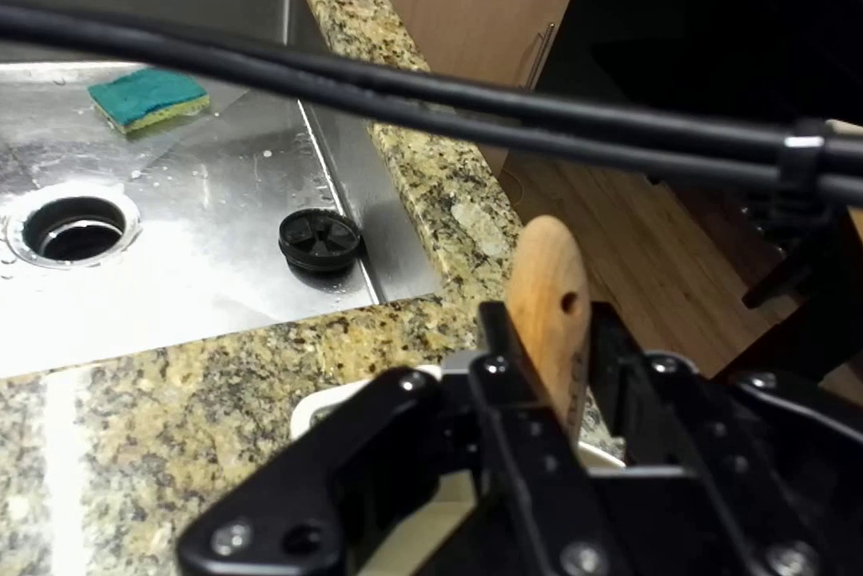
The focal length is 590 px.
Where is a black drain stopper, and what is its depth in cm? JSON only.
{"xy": [318, 234], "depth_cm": 62.1}
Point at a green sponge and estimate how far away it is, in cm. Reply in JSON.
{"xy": [155, 94], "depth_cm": 69.5}
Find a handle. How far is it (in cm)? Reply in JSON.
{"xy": [549, 293], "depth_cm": 15.5}
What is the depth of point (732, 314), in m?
1.732
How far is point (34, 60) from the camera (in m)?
0.698
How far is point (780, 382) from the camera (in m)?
0.125
